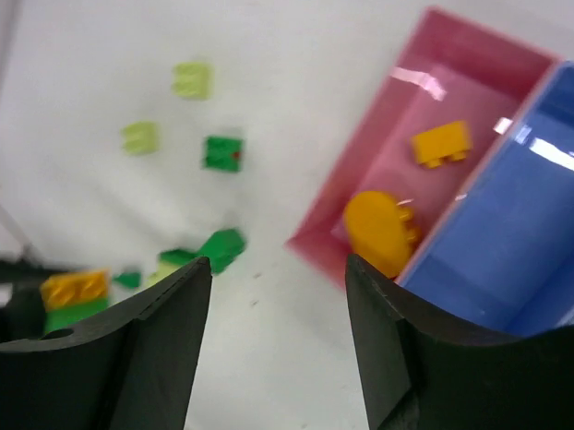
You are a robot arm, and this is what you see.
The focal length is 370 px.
* **measured distance the pink plastic bin at pixel column 358, row 139 to the spot at column 140, row 382 (centimeters):** 18.9
* **which farther the spot at column 140, row 382 vs the pink plastic bin at pixel column 358, row 139:** pink plastic bin at pixel column 358, row 139
* **camera proximity the spot at column 126, row 19 vs the spot at column 162, row 305:** spot at column 162, row 305
* **the spot at column 109, row 173 depth from viewpoint (centimeters):** 44.7
* **the spot at column 2, row 203 range from camera (centimeters):** 57.8
* **the spot at column 26, row 127 distance to camera (centimeters):** 53.3
* **depth reading for the spot at column 5, row 331 (centimeters):** 44.5
